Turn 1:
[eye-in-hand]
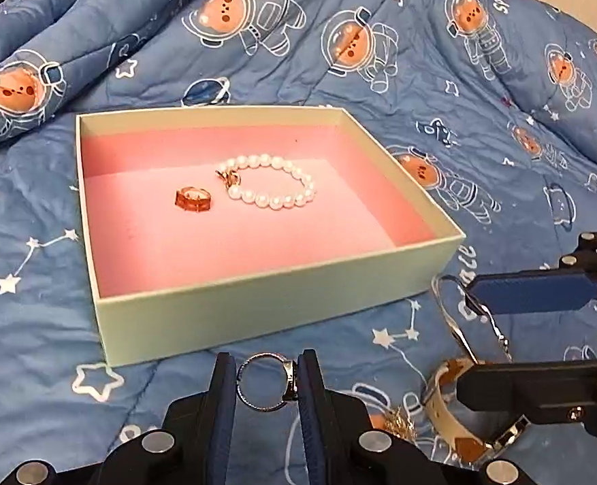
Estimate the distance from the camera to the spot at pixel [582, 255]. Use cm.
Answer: 15
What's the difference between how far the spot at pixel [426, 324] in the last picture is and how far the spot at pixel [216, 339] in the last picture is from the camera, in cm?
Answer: 5
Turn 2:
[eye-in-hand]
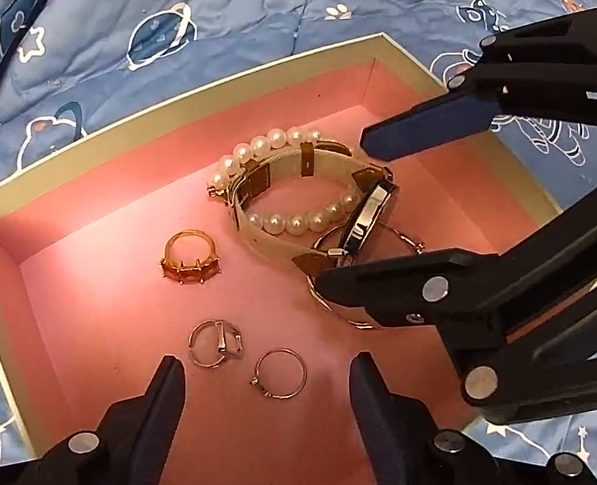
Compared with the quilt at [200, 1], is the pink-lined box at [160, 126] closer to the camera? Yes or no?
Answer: yes
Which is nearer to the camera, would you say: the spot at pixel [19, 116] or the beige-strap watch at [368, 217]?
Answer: beige-strap watch at [368, 217]
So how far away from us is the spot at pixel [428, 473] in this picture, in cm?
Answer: 7
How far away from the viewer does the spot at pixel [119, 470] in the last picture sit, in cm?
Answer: 7
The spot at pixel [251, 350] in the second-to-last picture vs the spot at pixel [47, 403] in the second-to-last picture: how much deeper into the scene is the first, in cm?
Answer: 6
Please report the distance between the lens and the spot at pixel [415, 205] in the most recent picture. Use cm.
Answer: 19
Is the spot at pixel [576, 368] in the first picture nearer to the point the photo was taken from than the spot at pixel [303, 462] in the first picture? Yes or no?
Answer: yes
